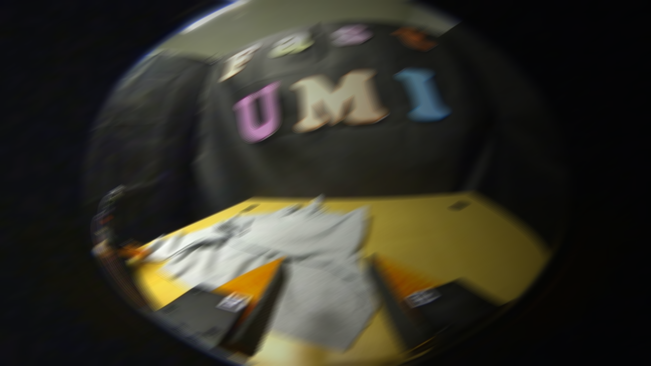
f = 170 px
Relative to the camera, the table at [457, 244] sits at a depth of 24.5 cm.
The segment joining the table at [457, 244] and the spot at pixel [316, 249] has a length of 31.4 cm.
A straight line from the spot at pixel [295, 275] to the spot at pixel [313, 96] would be 73.3 cm long.
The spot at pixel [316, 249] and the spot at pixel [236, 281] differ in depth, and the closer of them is the spot at pixel [236, 281].
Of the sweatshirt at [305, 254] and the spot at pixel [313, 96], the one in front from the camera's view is the sweatshirt at [305, 254].
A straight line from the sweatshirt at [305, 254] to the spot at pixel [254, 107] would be 80.3 cm long.
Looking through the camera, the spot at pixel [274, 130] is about 69.9 cm away.
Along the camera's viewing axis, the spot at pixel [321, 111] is 62.5 cm out.
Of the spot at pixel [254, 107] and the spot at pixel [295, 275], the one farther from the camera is the spot at pixel [254, 107].
